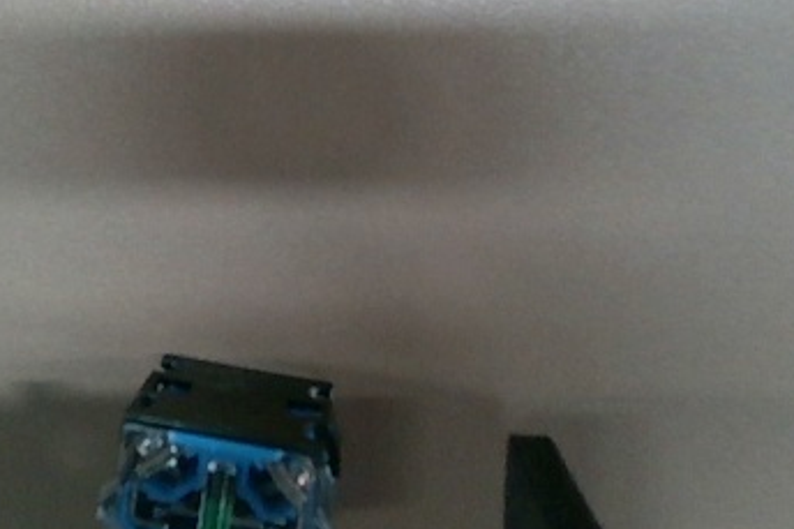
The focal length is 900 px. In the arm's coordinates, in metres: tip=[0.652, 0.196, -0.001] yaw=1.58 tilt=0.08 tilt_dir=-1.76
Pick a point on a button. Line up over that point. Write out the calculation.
Button: pixel (218, 518)
Where the gripper would land: (256, 458)
Offset right in the image ~ -0.003 m
Offset up in the image ~ 0.003 m
Image right, in the arm's axes = (cos(yaw), sin(yaw)) = (cos(1.58), sin(1.58)) = (-0.009, 1.000)
Image up, in the arm's axes = (-sin(yaw), cos(yaw)) = (-1.000, -0.009)
Move = offset right * image right + offset up * image up = -0.003 * (-0.009, 1.000) + 0.003 * (-1.000, -0.009) = (-0.003, -0.003) m
Target = tip + move = (0.652, 0.196) + (-0.003, -0.003) = (0.649, 0.193) m
Length of the move = sqrt((-0.003)**2 + (-0.003)**2) = 0.004 m
Lined up to begin with (within 0.02 m)? 0.004 < 0.02, so yes
